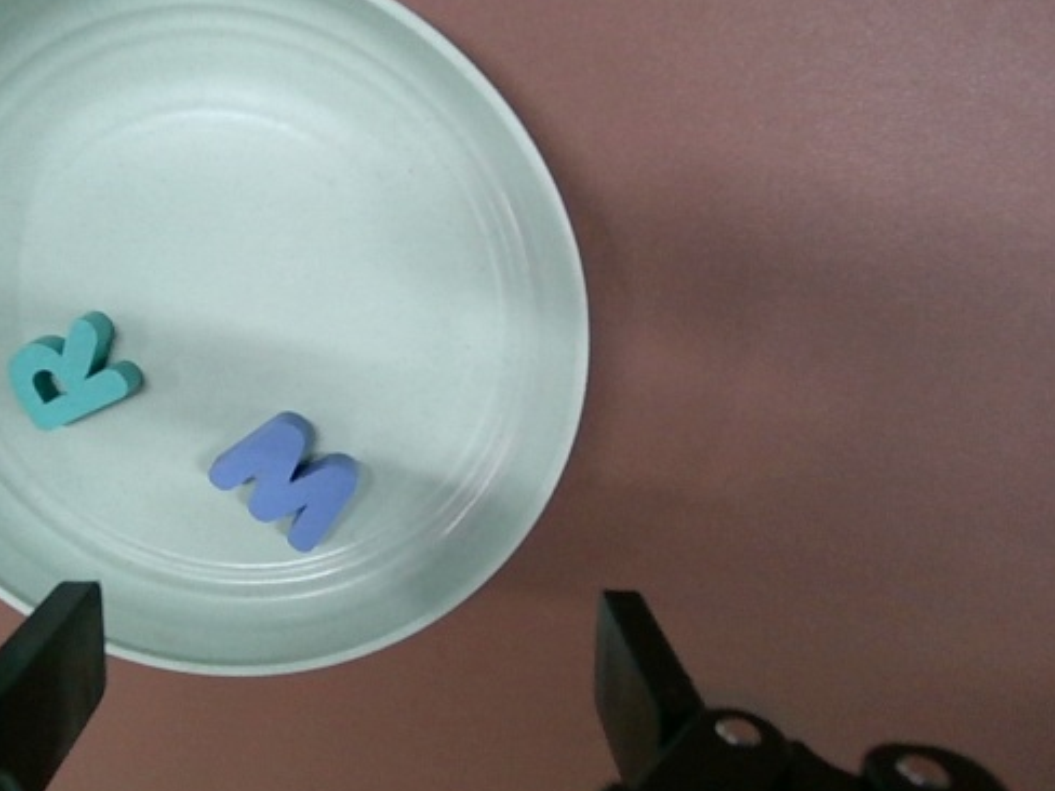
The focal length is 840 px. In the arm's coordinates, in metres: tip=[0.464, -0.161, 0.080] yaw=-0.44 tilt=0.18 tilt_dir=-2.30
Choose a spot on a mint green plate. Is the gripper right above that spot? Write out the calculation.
Mint green plate: pixel (204, 141)
Where the gripper would land: (384, 452)
Gap right in the image ≈ -0.046 m
Gap up in the image ≈ 0.090 m
Image right, in the arm's axes = (cos(yaw), sin(yaw)) = (cos(-0.44), sin(-0.44)) = (0.905, -0.426)
Image up, in the arm's axes = (-sin(yaw), cos(yaw)) = (0.426, 0.905)
Move = gap right × image right + gap up × image up = -0.046 × (0.905, -0.426) + 0.090 × (0.426, 0.905) = (-0.003, 0.101) m
Target = tip + move = (0.464, -0.161) + (-0.003, 0.101) = (0.461, -0.060) m
Distance to move = √((-0.003)² + 0.101²) = 0.101 m
Lined up (within 0.02 m)? 0.101 ≥ 0.02, so no
